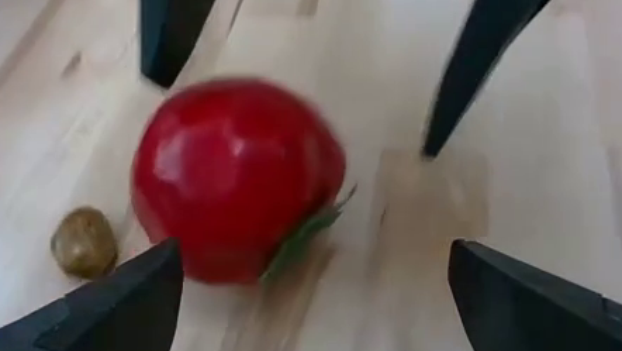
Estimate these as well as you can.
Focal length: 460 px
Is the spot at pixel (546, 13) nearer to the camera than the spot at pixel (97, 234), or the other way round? Comparing how far the spot at pixel (97, 234) and the spot at pixel (546, 13) are from the camera, the nearer is the spot at pixel (97, 234).
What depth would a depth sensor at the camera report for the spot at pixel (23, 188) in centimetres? The spot at pixel (23, 188) is at a depth of 20.0 cm.
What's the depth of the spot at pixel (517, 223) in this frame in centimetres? The spot at pixel (517, 223) appears at a camera distance of 17.3 cm.
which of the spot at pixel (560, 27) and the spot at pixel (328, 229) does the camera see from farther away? From the camera's viewpoint, the farther of the spot at pixel (560, 27) and the spot at pixel (328, 229) is the spot at pixel (560, 27).
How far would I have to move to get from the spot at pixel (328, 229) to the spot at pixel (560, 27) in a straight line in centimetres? The 3D distance between the spot at pixel (328, 229) and the spot at pixel (560, 27) comes to 15.3 cm.
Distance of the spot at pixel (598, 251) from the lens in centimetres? The distance between the camera and the spot at pixel (598, 251) comes out to 16.6 cm.
